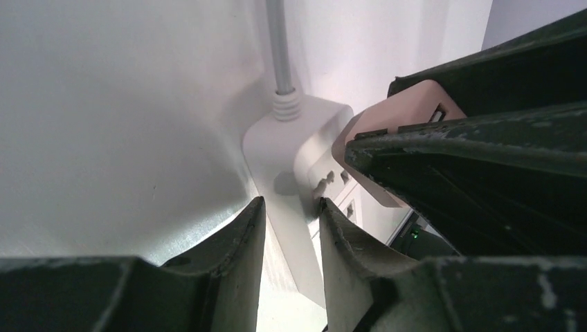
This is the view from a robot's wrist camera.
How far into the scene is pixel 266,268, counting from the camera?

Roughly 185 mm.

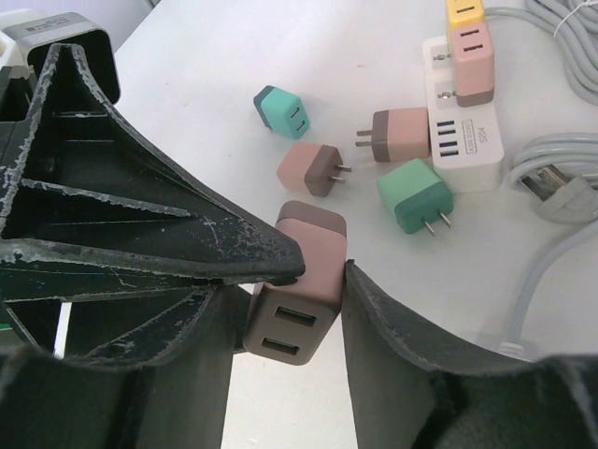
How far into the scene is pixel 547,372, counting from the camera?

Roughly 34 mm.

